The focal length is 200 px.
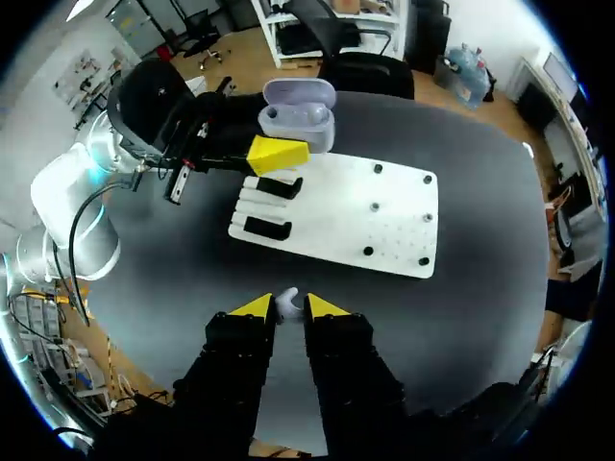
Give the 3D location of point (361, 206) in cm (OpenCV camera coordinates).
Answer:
(8.9, -2.4, 26.6)

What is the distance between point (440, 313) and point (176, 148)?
359 mm

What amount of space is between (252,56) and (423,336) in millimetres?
2751

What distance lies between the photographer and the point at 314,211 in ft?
0.908

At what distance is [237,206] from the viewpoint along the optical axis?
0.990 ft

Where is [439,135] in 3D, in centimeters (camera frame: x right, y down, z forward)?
(26.3, -16.2, 27.9)

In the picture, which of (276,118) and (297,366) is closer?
(276,118)

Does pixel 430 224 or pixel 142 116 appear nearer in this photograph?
pixel 142 116

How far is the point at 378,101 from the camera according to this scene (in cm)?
32.3

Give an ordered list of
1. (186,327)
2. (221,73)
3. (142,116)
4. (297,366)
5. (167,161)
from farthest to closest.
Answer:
(221,73)
(186,327)
(297,366)
(167,161)
(142,116)

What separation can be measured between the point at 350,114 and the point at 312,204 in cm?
19.2

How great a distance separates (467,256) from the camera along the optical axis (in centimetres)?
22.1

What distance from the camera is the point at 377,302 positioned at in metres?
0.235

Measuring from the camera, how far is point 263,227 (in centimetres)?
25.8

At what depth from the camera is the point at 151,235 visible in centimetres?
33.4

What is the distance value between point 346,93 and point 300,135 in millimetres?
320

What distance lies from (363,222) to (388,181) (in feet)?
0.246

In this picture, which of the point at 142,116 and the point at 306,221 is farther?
the point at 306,221

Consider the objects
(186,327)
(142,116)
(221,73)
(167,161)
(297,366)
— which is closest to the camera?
(142,116)

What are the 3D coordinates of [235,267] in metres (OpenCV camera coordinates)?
(-0.088, 0.064, 0.284)

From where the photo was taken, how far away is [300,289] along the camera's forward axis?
0.259m

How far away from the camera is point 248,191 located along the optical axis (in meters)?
0.305

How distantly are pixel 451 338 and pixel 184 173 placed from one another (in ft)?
1.248
